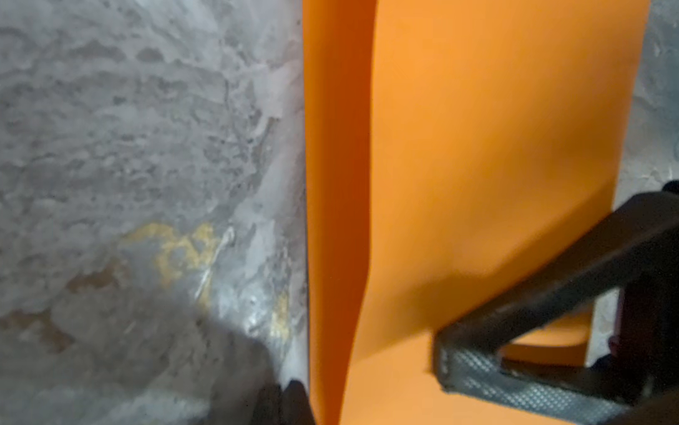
Q1. Work out how far the spot at pixel x=131, y=122 is from the camera's viewpoint.
A1. Maybe 66 millimeters.

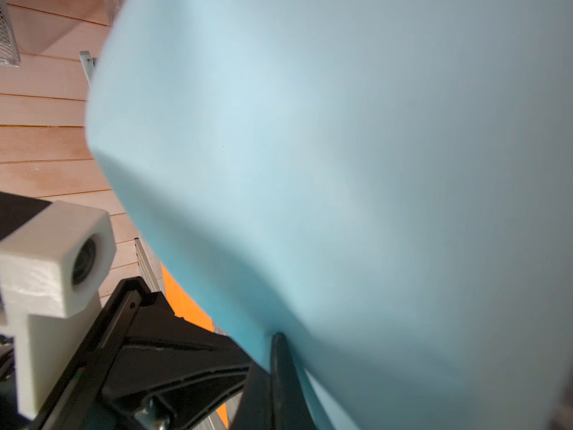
Q2. Work out how far the spot at pixel x=44, y=105 is from the camera's viewpoint.
A2. Maybe 437 millimeters.

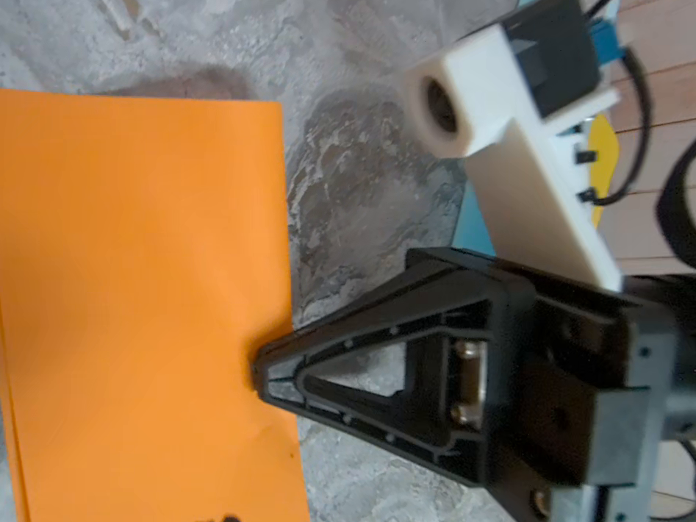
Q3. Work out how far the spot at pixel x=186, y=91 is from the camera's viewpoint.
A3. Maybe 150 millimeters.

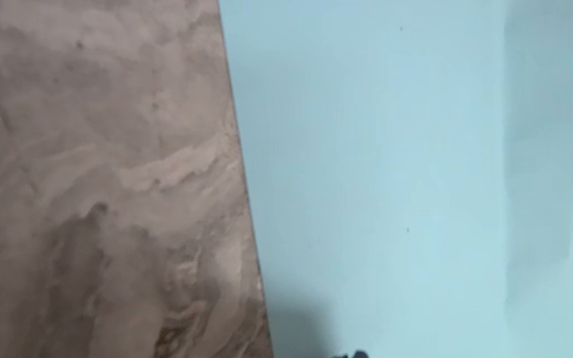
Q4. Work out how far the spot at pixel x=381, y=49 is from the camera's viewpoint.
A4. Maybe 89 millimeters.

